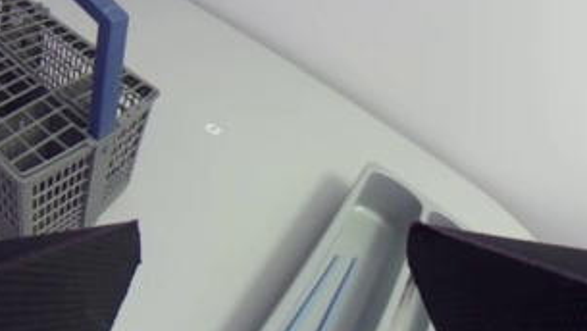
<question>how far between the spot at pixel (464,60) and the spot at pixel (389,185)
Use millimeters.</question>
<answer>272</answer>
<question>camera distance: the spot at pixel (320,197) less than the spot at pixel (459,49)? (yes/no)</question>
<answer>yes</answer>
<question>Which of these is closer to the viewer: the spot at pixel (464,60) or the spot at pixel (120,262)?</question>
<answer>spot at pixel (120,262)</answer>
<question>Find the depth of the spot at pixel (397,76). Use millimeters.</question>
<answer>691</answer>
<question>How far away does the spot at pixel (389,185) sit from the point where this was shot (millimeters)?</question>
<answer>510</answer>
<question>Estimate how far from the lens the spot at pixel (322,66) is. Use millimeters.</question>
<answer>732</answer>
<question>Distance between the spot at pixel (459,49) and the spot at pixel (320,197) please
Use millimeters.</question>
<answer>330</answer>
